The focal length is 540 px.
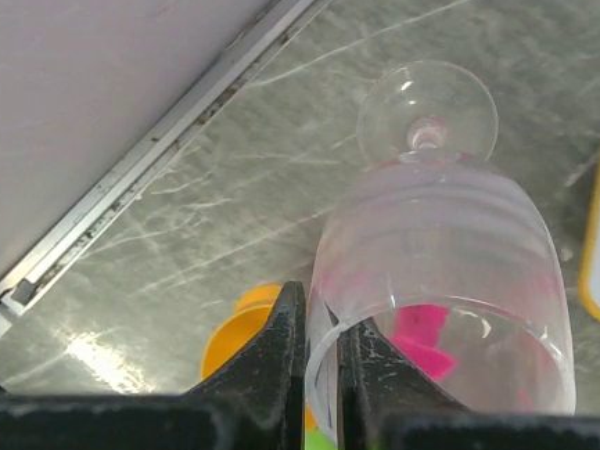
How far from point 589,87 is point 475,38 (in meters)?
0.121

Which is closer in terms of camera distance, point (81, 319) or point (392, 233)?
point (392, 233)

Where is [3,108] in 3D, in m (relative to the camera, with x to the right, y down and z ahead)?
(-0.155, -0.061, 0.292)

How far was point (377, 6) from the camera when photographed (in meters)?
0.490

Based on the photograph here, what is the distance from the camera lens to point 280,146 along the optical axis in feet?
1.594

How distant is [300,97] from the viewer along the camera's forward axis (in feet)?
1.597

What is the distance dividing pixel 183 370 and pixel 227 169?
0.595 feet

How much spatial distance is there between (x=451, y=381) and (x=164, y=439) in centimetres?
11.5

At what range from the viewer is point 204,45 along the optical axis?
452mm

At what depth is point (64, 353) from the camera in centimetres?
47.8

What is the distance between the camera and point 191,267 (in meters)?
0.483

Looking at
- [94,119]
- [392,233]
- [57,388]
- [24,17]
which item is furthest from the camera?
[57,388]

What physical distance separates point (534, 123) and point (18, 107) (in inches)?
16.60

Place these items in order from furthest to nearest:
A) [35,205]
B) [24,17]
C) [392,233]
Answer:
[35,205]
[24,17]
[392,233]

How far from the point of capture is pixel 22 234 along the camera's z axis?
1.521 ft

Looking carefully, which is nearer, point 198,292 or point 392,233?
point 392,233

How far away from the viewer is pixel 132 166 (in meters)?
0.506

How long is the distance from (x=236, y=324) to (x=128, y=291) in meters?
0.193

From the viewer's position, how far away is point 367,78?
490 millimetres

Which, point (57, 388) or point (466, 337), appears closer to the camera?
point (466, 337)

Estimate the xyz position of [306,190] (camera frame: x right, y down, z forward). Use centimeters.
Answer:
(0.7, -3.1, 48.7)

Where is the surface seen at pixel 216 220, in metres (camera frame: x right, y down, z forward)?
(-0.072, -0.004, 0.483)

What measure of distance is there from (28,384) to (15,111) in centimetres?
27.6
